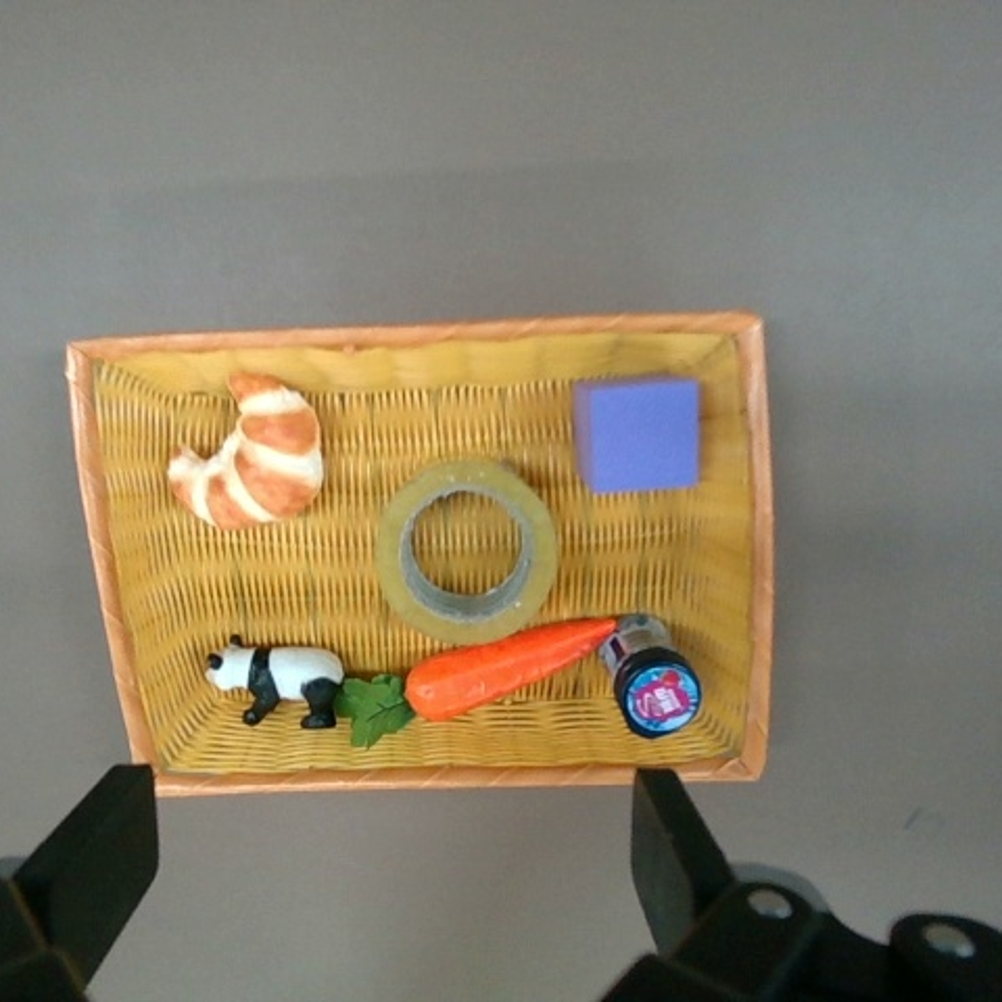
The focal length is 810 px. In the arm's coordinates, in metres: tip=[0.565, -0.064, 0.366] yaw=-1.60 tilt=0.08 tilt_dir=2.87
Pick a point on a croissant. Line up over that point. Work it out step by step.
Croissant: pixel (264, 474)
Where the gripper would land: (440, 510)
Error right in the picture ≈ -0.102 m
Error up in the picture ≈ 0.032 m
Picture right, in the arm's axes = (cos(yaw), sin(yaw)) = (cos(-1.60), sin(-1.60)) = (-0.029, -1.000)
Picture up, in the arm's axes = (-sin(yaw), cos(yaw)) = (1.000, -0.029)
Move = error right * picture right + error up * picture up = -0.102 * (-0.029, -1.000) + 0.032 * (1.000, -0.029) = (0.035, 0.101) m
Target = tip + move = (0.565, -0.064) + (0.035, 0.101) = (0.600, 0.037) m
Distance to move = sqrt(0.035^2 + 0.101^2) = 0.107 m
Already lined up (within 0.02 m)? 0.107 >= 0.02, so no
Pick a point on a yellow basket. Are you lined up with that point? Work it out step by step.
Yellow basket: pixel (408, 397)
Where the gripper would land: (440, 510)
Error right in the picture ≈ -0.019 m
Error up in the picture ≈ 0.073 m
Picture right, in the arm's axes = (cos(yaw), sin(yaw)) = (cos(-1.60), sin(-1.60)) = (-0.029, -1.000)
Picture up, in the arm's axes = (-sin(yaw), cos(yaw)) = (1.000, -0.029)
Move = error right * picture right + error up * picture up = -0.019 * (-0.029, -1.000) + 0.073 * (1.000, -0.029) = (0.074, 0.017) m
Target = tip + move = (0.565, -0.064) + (0.074, 0.017) = (0.639, -0.047) m
Distance to move = sqrt(0.074^2 + 0.017^2) = 0.076 m
Lined up (within 0.02 m)? 0.076 >= 0.02, so no
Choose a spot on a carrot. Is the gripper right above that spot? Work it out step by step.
Carrot: pixel (449, 683)
Where the gripper would land: (440, 510)
Error right in the picture ≈ 0.004 m
Error up in the picture ≈ -0.108 m
Picture right, in the arm's axes = (cos(yaw), sin(yaw)) = (cos(-1.60), sin(-1.60)) = (-0.029, -1.000)
Picture up, in the arm's axes = (-sin(yaw), cos(yaw)) = (1.000, -0.029)
Move = error right * picture right + error up * picture up = 0.004 * (-0.029, -1.000) + (-0.108) * (1.000, -0.029) = (-0.108, -0.001) m
Target = tip + move = (0.565, -0.064) + (-0.108, -0.001) = (0.457, -0.065) m
Distance to move = sqrt((-0.108)^2 + (-0.001)^2) = 0.108 m
Lined up (within 0.02 m)? 0.108 >= 0.02, so no
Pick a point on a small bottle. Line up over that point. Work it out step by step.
Small bottle: pixel (658, 694)
Where the gripper would land: (440, 510)
Error right in the picture ≈ 0.125 m
Error up in the picture ≈ -0.094 m
Picture right, in the arm's axes = (cos(yaw), sin(yaw)) = (cos(-1.60), sin(-1.60)) = (-0.029, -1.000)
Picture up, in the arm's axes = (-sin(yaw), cos(yaw)) = (1.000, -0.029)
Move = error right * picture right + error up * picture up = 0.125 * (-0.029, -1.000) + (-0.094) * (1.000, -0.029) = (-0.098, -0.122) m
Target = tip + move = (0.565, -0.064) + (-0.098, -0.122) = (0.467, -0.186) m
Distance to move = sqrt((-0.098)^2 + (-0.122)^2) = 0.156 m
Already lined up (within 0.02 m)? 0.156 >= 0.02, so no
